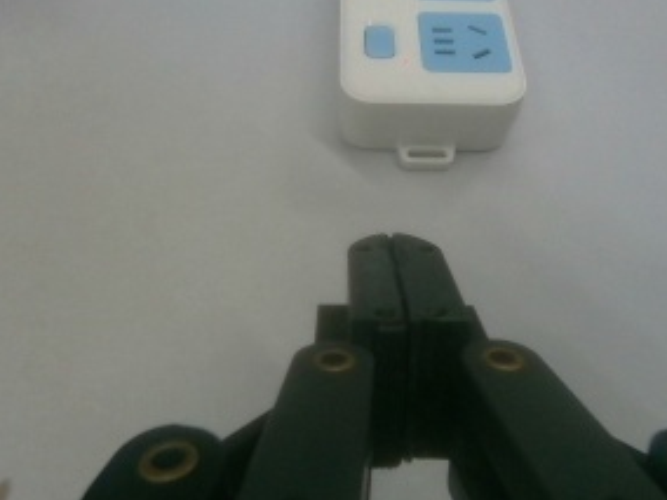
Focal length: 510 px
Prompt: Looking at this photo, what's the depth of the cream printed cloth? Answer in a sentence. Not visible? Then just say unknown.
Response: unknown

